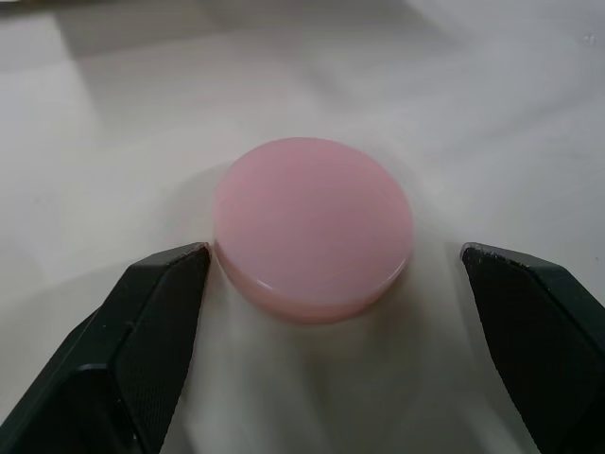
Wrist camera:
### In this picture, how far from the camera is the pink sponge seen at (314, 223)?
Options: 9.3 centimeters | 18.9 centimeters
9.3 centimeters

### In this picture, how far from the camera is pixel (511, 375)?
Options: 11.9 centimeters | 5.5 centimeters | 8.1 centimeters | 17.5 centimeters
8.1 centimeters

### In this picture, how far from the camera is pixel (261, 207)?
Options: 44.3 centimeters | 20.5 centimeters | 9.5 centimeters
9.5 centimeters

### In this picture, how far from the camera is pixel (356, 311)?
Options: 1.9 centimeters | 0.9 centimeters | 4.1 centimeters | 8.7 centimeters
8.7 centimeters

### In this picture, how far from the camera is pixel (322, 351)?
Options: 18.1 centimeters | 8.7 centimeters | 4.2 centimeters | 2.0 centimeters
8.7 centimeters

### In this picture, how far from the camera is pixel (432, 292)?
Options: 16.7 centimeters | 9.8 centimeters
9.8 centimeters

